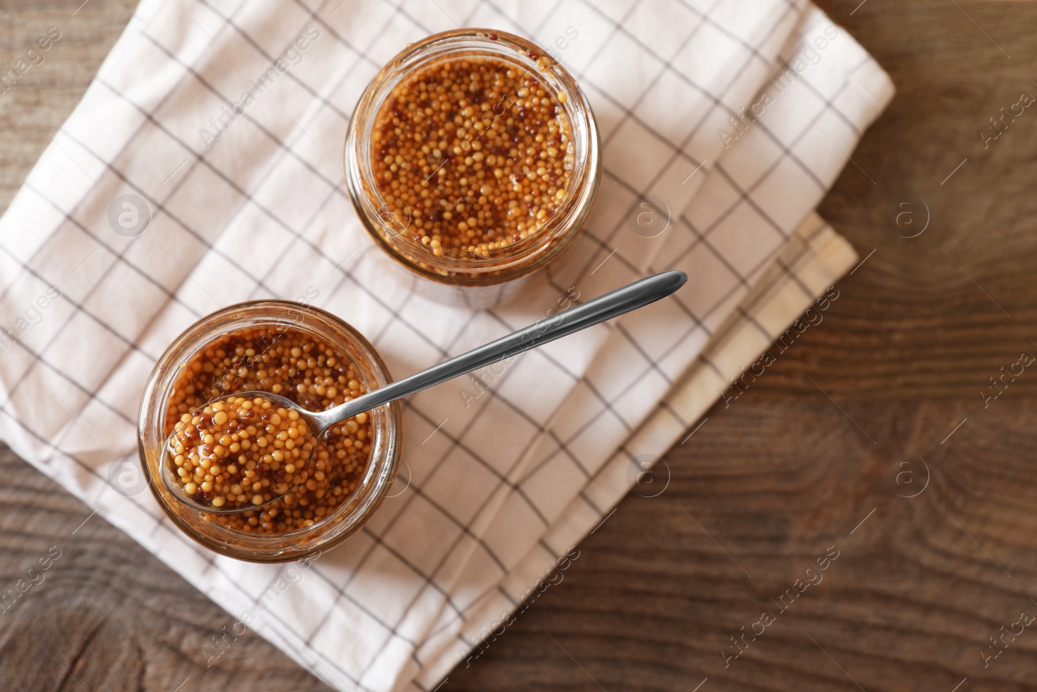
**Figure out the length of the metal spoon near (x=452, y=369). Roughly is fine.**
Approximately 14 centimetres

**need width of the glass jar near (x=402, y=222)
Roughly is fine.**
Approximately 7 centimetres

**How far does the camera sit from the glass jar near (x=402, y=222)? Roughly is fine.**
Approximately 23 centimetres

